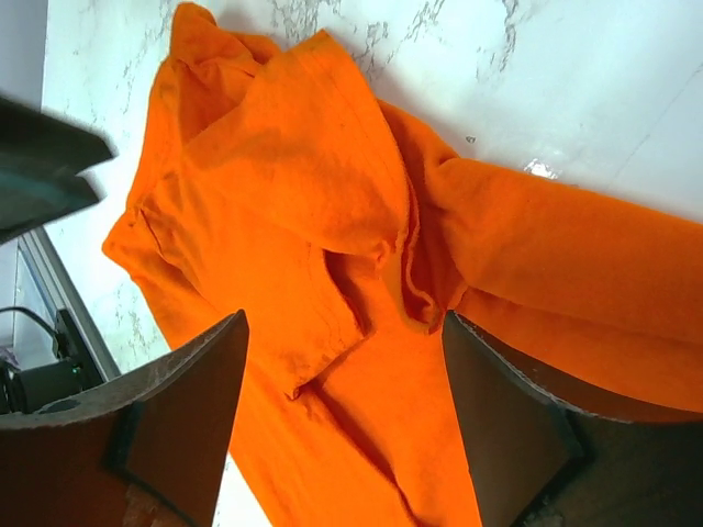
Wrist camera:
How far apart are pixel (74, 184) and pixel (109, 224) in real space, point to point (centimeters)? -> 28.8
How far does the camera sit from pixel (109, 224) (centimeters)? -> 42.3
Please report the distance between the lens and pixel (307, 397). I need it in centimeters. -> 23.3
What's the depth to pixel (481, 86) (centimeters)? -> 16.5
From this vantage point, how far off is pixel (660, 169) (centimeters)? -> 13.1
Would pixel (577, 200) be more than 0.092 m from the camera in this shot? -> Yes
